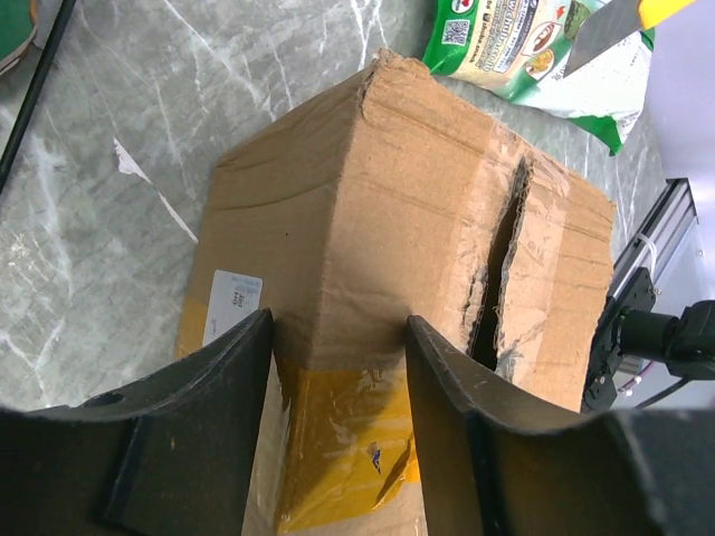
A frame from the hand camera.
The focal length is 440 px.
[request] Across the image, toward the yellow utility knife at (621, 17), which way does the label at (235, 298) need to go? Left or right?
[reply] right
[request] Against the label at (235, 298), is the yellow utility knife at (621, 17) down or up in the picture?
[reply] up
